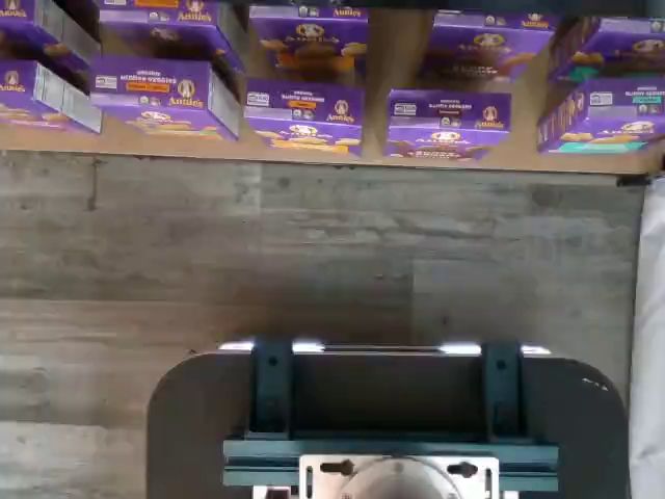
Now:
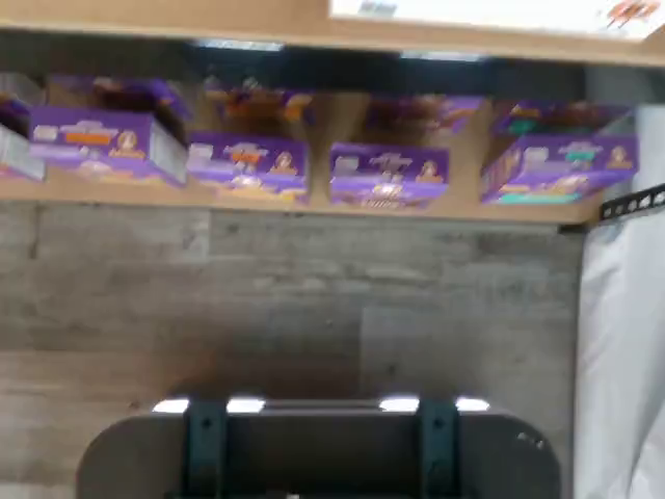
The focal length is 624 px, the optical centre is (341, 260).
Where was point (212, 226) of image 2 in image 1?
[264, 179]
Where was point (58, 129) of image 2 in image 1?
[118, 78]
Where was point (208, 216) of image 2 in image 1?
[260, 170]
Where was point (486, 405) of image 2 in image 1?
[546, 352]
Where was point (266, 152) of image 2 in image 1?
[322, 99]
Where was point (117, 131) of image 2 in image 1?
[176, 80]
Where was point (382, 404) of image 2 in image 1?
[443, 348]
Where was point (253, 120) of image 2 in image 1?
[306, 69]
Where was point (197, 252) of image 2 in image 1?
[251, 205]
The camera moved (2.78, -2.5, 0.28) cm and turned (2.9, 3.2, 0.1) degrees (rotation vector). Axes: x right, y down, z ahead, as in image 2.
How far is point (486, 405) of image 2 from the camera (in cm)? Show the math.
Match in image 1: (546, 352)
Lens distortion: small
Without the rotation = (546, 352) rotated by (-2.9, -3.2, -0.1) degrees = (510, 382)
Disparity in x = 510 − 486 = 24 px
Pixels from centre = 510 − 341 = 169 px
Depth = (focal length × move right − pixels from centre × move ahead) / disparity = (624 × 2.78 − 169 × 0.28) / 24 = (1734.72 − 47.32) / 24 = 1687.4 / 24 = 70.3 cm
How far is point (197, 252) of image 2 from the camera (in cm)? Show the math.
Match in image 1: (251, 205)
Lens distortion: small
Without the rotation = (251, 205) rotated by (-2.9, -3.2, -0.1) degrees = (215, 237)
Disparity in x = 215 − 197 = 18 px
Pixels from centre = 215 − 341 = -126 px
Depth = (focal length × move right − pixels from centre × move ahead) / disparity = (624 × 2.78 − (-126) × 0.28) / 18 = (1734.72 − (-35.28)) / 18 = 1770 / 18 = 98.3 cm
